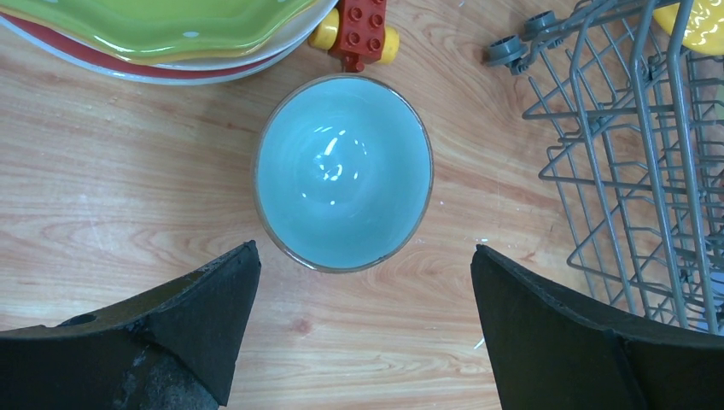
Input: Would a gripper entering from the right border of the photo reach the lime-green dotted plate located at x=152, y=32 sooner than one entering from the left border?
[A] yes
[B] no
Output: B
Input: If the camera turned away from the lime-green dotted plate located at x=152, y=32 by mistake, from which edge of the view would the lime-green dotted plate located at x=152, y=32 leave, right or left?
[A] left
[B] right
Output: A
